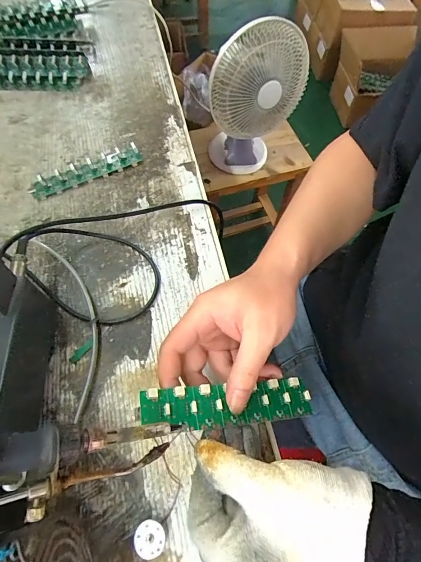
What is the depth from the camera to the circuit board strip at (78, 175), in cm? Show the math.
Edges: (29, 193), (140, 152)
Real span across the line of sight ≈ 14.8 cm
Apparent span = sqrt((140 - 29)^2 + (193 - 152)^2) = 118 px
Focal length ≈ 330 px
Depth = focal length * real span / apparent span = 330 * 14.8 / 118 = 41.4 cm
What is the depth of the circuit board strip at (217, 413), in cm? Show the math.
Edges: (140, 412), (310, 398)
Real span across the line of sight ≈ 12.9 cm
Apparent span = sqrt((310 - 140)^2 + (412 - 398)^2) = 171 px
Depth = focal length * real span / apparent span = 330 * 12.9 / 171 = 24.9 cm
